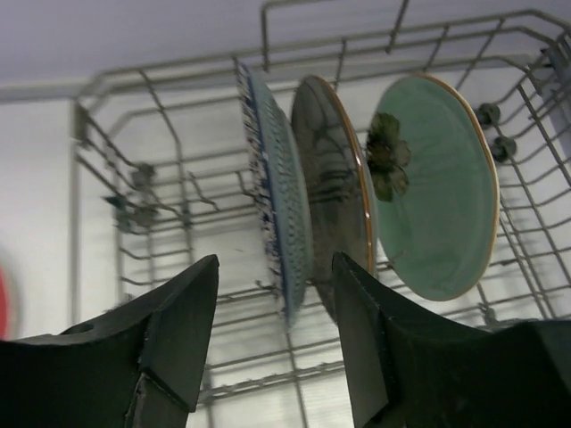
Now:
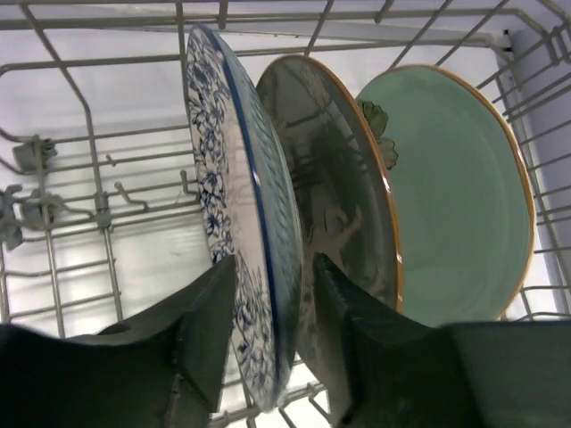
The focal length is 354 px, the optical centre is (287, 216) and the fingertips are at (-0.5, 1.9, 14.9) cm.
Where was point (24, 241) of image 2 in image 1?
[133, 233]
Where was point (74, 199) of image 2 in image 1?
[167, 205]
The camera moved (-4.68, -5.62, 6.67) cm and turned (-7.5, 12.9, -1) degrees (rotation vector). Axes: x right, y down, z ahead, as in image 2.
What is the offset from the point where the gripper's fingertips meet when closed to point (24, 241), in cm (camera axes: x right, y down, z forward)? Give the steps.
In image 1: (133, 233)
Lens distortion: small
With the camera's turn undone = (133, 233) rotated by (7.5, -12.9, 1) degrees = (25, 182)
Parallax in y = 182 - 241 = -59 px
Pixels from centre = 182 - 216 = -34 px
Depth = (focal length * move down - pixels from centre * move ahead) / parallax = (354 * (-5.62) - (-34) * 6.67) / (-59) = (-1989.48 - (-226.78)) / (-59) = -1762.7 / (-59) = 29.9 cm
Right of the camera: about -22.6 cm
Down from the camera: about 2.1 cm
Offset = (right, down, depth) - fingertips = (-22.6, 2.1, 29.9) - (-0.5, 1.9, 14.9) = (-22.1, 0.2, 15.0) cm
If I closed now, would that point be between the fingertips? no
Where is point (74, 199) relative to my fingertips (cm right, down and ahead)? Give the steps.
In image 1: (167, 205)
Lens distortion: small
With the camera's turn undone = (167, 205) rotated by (7.5, -12.9, 1) degrees = (67, 151)
Parallax in y = 151 - 199 = -48 px
Pixels from centre = 151 - 216 = -65 px
Depth = (focal length * move down - pixels from centre * move ahead) / parallax = (354 * (-5.62) - (-65) * 6.67) / (-48) = (-1989.48 - (-433.55)) / (-48) = -1555.93 / (-48) = 32.4 cm
Right of the camera: about -19.7 cm
Down from the camera: about -1.6 cm
Offset = (right, down, depth) - fingertips = (-19.7, -1.6, 32.4) - (-0.5, 1.9, 14.9) = (-19.2, -3.5, 17.5) cm
If I closed now, would that point be between the fingertips? no
